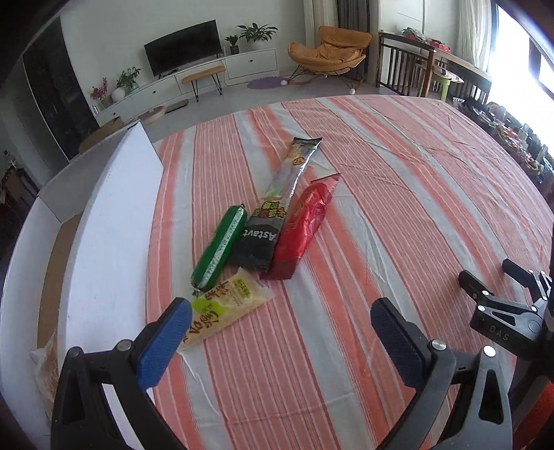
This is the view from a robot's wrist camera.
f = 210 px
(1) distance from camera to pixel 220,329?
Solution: I'd say 16.1 cm.
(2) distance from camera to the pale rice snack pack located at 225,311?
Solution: I'd say 16.2 cm.
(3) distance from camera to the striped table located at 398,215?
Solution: I'd say 21.5 cm.
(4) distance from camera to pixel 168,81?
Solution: I'd say 166.5 cm.
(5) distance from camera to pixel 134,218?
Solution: I'd say 20.0 cm.
